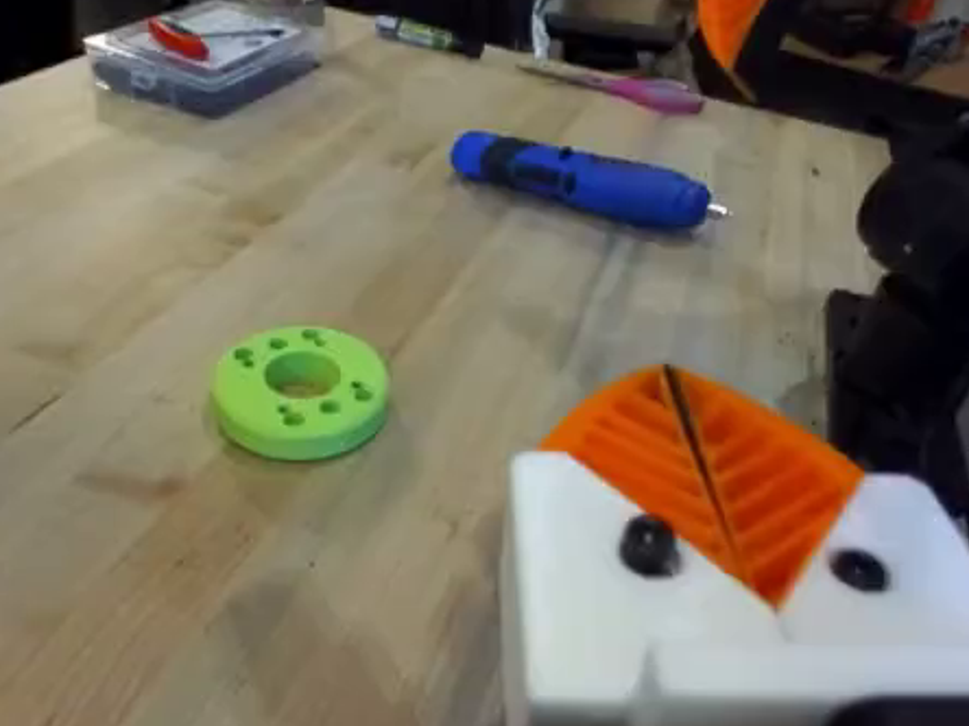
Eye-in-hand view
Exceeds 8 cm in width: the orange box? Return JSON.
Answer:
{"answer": null}
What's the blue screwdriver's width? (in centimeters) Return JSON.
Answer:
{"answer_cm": 4.6}
